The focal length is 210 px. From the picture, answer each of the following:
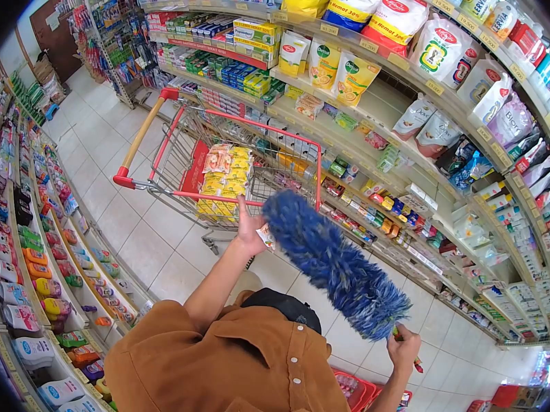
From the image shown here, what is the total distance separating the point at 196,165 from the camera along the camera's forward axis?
79.7 cm

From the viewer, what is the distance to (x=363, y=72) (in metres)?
0.501

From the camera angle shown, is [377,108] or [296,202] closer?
[296,202]

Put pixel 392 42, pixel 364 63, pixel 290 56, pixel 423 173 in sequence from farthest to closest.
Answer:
pixel 423 173 → pixel 290 56 → pixel 364 63 → pixel 392 42

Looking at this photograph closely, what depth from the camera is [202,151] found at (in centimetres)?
82.6

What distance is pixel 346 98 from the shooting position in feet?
1.959

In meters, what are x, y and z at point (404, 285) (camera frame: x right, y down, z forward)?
(0.970, 0.604, 1.295)

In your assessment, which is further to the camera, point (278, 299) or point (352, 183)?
point (352, 183)

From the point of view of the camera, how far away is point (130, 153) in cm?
52.5

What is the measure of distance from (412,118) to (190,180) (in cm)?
80.6

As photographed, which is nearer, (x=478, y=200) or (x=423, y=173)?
(x=478, y=200)

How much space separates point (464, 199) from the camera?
536 millimetres

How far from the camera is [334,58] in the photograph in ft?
1.742

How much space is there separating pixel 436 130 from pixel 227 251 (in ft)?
2.310

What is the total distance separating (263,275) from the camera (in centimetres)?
123.7

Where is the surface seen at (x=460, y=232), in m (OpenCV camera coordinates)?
(0.818, 0.114, 0.664)

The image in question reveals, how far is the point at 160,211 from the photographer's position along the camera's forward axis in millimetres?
1281

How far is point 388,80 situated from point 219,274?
0.945 meters

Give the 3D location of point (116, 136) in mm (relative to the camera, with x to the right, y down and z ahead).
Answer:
(-1398, -609, 1399)

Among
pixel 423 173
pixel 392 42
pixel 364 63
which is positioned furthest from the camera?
pixel 423 173

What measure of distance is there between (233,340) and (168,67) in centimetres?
130.7

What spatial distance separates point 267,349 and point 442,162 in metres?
0.741

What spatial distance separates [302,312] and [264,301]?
9.3cm
